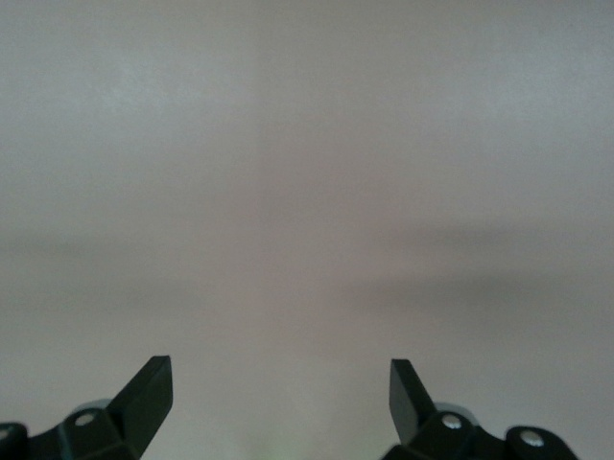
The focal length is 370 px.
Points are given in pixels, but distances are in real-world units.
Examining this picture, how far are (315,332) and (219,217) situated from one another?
0.213 meters

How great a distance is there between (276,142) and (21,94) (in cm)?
33.1

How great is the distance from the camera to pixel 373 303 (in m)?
0.525

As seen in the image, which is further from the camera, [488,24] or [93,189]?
[93,189]

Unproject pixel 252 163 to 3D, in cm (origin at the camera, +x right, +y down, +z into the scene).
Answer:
(-7.4, -8.9, 48.4)

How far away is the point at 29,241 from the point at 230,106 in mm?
342

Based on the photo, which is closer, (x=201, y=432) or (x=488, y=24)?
(x=488, y=24)

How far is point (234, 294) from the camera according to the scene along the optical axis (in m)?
0.526

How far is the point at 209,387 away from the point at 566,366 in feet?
1.746

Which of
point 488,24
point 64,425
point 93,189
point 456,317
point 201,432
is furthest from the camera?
point 201,432

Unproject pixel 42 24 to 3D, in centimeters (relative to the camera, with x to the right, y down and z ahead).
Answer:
(-32.6, -25.4, 45.1)

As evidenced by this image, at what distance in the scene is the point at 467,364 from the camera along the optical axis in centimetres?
54.4

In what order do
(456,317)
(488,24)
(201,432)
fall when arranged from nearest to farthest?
(488,24) → (456,317) → (201,432)

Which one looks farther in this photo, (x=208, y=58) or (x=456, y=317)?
(x=456, y=317)

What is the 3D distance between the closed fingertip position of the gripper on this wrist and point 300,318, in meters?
0.374

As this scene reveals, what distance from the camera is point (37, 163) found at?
1.603 ft

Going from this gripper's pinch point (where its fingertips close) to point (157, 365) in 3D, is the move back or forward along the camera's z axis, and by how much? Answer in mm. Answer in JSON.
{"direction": "back", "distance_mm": 26}

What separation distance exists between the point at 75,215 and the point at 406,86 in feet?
1.544

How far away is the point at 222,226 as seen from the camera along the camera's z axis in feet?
1.654

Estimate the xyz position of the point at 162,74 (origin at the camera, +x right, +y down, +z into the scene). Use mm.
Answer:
(-184, -197, 462)

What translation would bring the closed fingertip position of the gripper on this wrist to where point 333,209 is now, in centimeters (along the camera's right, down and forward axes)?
(4.3, -8.9, 33.3)

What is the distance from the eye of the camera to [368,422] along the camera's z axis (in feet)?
1.870

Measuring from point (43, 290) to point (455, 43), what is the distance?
0.648m

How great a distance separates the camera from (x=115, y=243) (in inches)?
20.17

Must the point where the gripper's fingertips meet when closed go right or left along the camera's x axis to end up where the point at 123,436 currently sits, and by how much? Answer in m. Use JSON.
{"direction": "left", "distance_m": 0.046}

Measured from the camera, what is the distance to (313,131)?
475 millimetres

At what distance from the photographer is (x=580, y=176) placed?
0.482 meters
